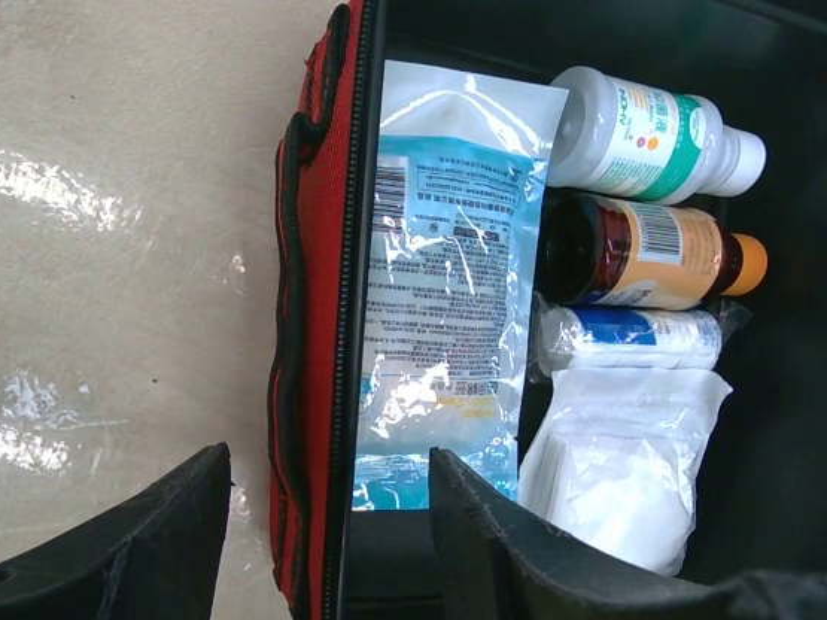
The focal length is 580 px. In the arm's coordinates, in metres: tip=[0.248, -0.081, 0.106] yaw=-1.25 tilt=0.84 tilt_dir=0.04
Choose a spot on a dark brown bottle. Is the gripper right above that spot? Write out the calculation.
Dark brown bottle: at (641, 254)
Going straight down, the gripper lands at: (306, 441)
Offset right in the image ≈ 0.136 m
Offset up in the image ≈ 0.063 m
Image right, in the arm's axes = (cos(yaw), sin(yaw)) = (cos(-1.25), sin(-1.25)) = (0.315, -0.949)
Image up, in the arm's axes = (-sin(yaw), cos(yaw)) = (0.949, 0.315)
Move = offset right × image right + offset up × image up = 0.136 × (0.315, -0.949) + 0.063 × (0.949, 0.315) = (0.103, -0.109) m
New position = tip + move = (0.248, -0.081) + (0.103, -0.109) = (0.351, -0.190) m
Length of the move = √(0.103² + (-0.109)²) = 0.150 m
Lined up (within 0.02 m)? 0.150 ≥ 0.02, so no
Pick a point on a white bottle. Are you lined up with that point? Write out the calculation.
White bottle: at (648, 127)
Going straight down, the gripper lands at: (306, 441)
Offset right in the image ≈ 0.137 m
Offset up in the image ≈ 0.111 m
Image right, in the arm's axes = (cos(yaw), sin(yaw)) = (cos(-1.25), sin(-1.25)) = (0.315, -0.949)
Image up, in the arm's axes = (-sin(yaw), cos(yaw)) = (0.949, 0.315)
Move = offset right × image right + offset up × image up = 0.137 × (0.315, -0.949) + 0.111 × (0.949, 0.315) = (0.148, -0.095) m
New position = tip + move = (0.248, -0.081) + (0.148, -0.095) = (0.396, -0.176) m
Length of the move = √(0.148² + (-0.095)²) = 0.176 m
Lined up (within 0.02 m)? 0.176 ≥ 0.02, so no
